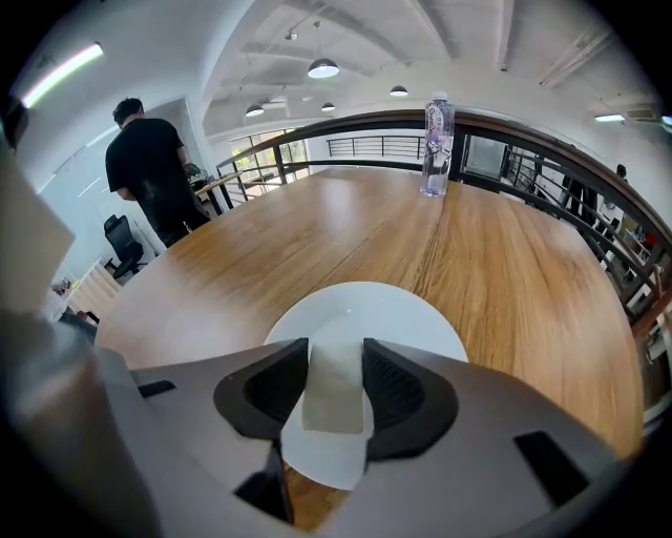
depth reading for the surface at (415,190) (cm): 32.2
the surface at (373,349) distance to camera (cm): 8.2
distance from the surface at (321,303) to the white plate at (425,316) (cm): 8.6
